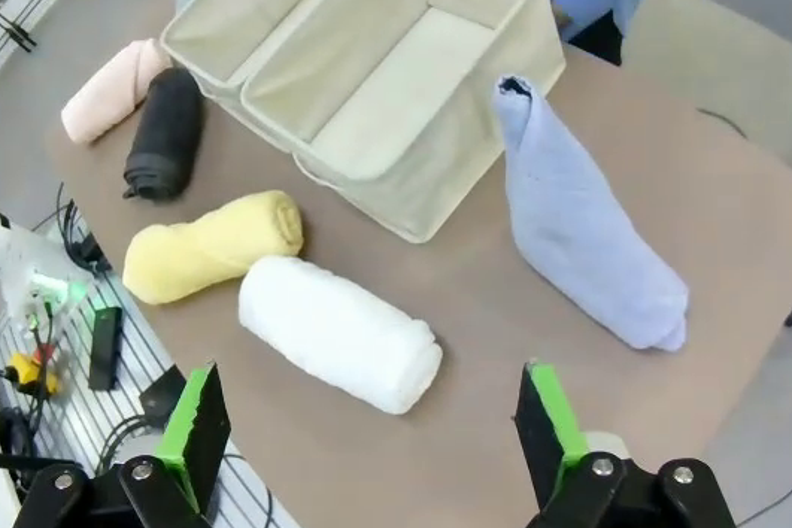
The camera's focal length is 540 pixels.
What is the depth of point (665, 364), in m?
0.42
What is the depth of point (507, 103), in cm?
37.4
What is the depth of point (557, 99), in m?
0.56
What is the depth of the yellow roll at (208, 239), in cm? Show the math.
Actual size ≈ 7.7 cm
Endpoints: (201, 216), (221, 280)
Size in pixels = sqrt((221 - 201)^2 + (280 - 216)^2) = 67 px
Distance from the camera = focal length * actual size / size in pixels = 540 * 7.7 / 67 = 62.1 cm
